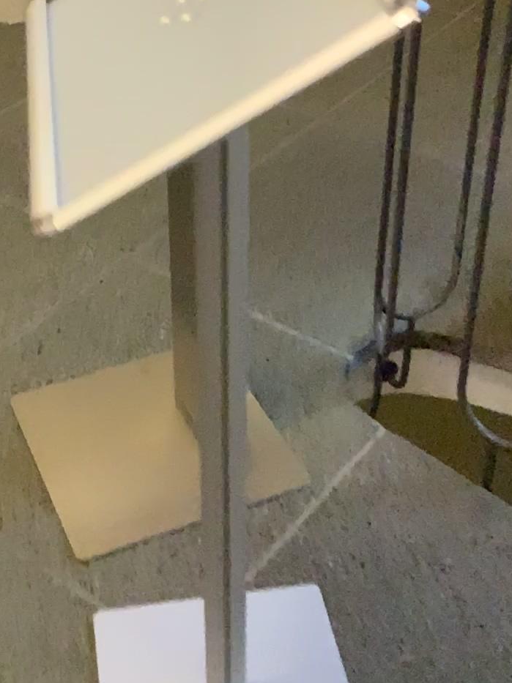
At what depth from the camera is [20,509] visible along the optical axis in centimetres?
185

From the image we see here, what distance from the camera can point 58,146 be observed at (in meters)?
0.92

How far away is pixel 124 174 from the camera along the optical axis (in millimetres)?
856

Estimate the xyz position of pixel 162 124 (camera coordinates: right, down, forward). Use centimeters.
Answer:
(-7, -16, 86)

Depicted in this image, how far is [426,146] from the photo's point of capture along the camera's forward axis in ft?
7.41

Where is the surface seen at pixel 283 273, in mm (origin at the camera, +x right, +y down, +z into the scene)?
(56, -136, 2331)

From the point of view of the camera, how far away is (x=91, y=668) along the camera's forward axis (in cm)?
164

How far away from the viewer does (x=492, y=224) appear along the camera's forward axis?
1.98 meters

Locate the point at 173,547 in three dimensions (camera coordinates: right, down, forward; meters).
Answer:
(-0.13, 0.31, 1.80)

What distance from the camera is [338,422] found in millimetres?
2009

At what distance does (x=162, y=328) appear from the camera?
2.21 meters

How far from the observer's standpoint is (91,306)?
88.9 inches
